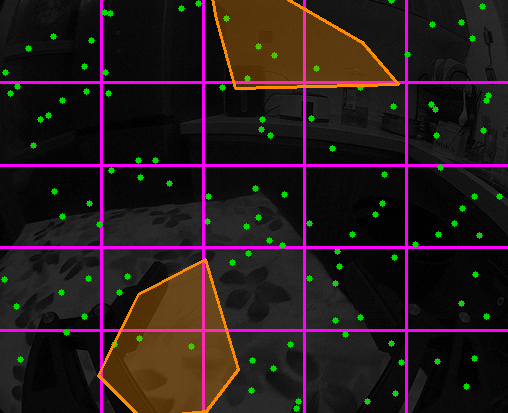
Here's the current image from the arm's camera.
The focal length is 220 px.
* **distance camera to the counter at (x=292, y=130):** 794mm
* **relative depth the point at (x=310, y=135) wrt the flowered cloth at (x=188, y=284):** 504mm
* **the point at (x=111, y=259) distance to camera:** 311mm
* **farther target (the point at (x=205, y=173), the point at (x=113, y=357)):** the point at (x=205, y=173)
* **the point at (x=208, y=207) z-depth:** 529mm
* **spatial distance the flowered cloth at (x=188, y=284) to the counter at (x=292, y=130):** 696mm
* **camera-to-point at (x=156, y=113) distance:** 747mm
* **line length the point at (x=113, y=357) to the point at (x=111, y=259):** 342mm
